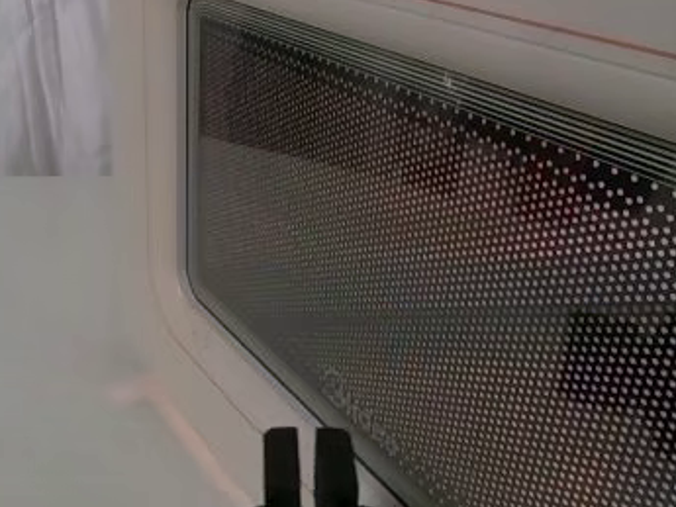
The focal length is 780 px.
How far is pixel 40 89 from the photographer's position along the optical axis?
24.63 inches

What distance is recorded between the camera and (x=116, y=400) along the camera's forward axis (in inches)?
14.84

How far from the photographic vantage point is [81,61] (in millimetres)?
622

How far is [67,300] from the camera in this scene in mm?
447

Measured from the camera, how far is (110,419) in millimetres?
365

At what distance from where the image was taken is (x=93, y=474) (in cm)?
33.6

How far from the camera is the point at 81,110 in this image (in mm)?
639
